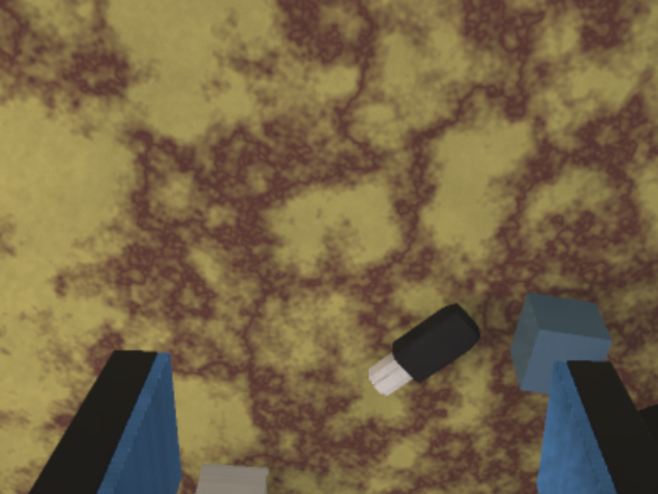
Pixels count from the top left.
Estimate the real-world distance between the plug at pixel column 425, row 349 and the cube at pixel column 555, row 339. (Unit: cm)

5.1

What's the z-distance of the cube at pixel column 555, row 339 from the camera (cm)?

30.8

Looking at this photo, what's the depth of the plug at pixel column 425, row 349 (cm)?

32.9

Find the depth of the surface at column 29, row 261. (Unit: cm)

33.4

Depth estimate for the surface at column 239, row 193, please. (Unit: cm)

31.8

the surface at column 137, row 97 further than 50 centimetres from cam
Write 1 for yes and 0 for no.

0

